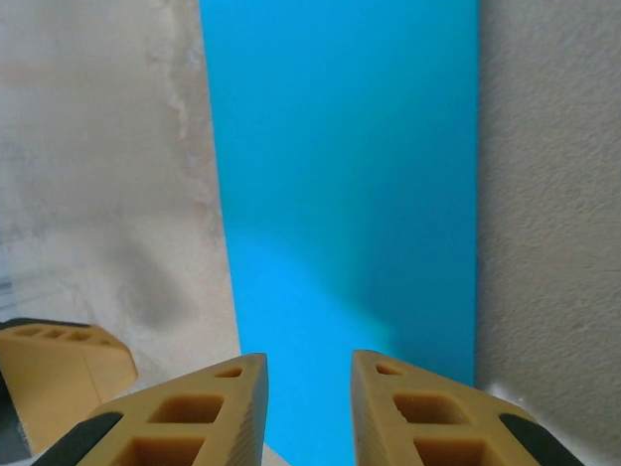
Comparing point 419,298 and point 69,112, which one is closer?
point 419,298

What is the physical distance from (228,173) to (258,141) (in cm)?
2.2

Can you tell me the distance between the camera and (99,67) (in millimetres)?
199

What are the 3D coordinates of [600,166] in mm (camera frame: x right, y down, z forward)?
(52, -12, 70)

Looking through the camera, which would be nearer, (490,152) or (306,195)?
(490,152)

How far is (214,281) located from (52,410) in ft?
0.306

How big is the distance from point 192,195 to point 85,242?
156mm

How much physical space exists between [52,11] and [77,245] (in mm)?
156

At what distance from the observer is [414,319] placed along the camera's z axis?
103 millimetres

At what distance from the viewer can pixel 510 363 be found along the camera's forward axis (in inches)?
3.49

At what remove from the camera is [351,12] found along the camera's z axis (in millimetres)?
96

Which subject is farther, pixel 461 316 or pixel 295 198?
pixel 295 198

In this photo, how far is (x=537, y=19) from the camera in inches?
2.82

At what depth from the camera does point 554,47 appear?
0.071m

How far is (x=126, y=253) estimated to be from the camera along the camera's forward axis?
22.7cm

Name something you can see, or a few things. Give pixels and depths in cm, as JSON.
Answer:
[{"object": "sheet", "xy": [350, 171], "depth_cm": 10.8}]

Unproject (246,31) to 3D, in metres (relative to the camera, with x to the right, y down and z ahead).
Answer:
(-0.020, -0.064, 0.122)

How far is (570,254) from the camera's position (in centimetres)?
7.6
